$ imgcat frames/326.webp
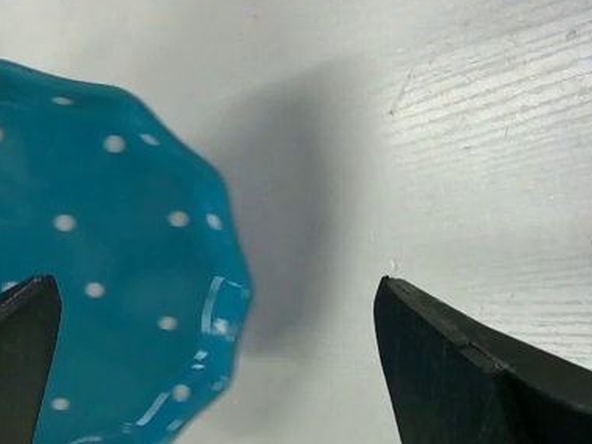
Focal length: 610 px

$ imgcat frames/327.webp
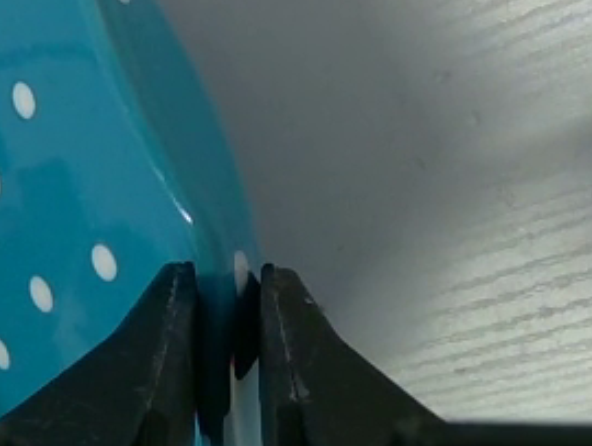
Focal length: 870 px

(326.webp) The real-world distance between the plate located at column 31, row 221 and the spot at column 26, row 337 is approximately 133 millimetres.
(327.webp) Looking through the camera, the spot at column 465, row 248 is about 195 millimetres away.
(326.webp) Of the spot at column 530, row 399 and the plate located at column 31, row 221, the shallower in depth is the spot at column 530, row 399.
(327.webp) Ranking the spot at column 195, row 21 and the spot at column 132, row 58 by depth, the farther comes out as the spot at column 195, row 21.
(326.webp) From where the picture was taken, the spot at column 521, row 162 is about 243 millimetres away.
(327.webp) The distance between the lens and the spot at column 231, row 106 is 214 millimetres.
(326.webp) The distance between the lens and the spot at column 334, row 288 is 304 millimetres.
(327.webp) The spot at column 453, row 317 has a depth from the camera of 202 millimetres.
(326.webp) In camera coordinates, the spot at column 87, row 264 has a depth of 253 millimetres.
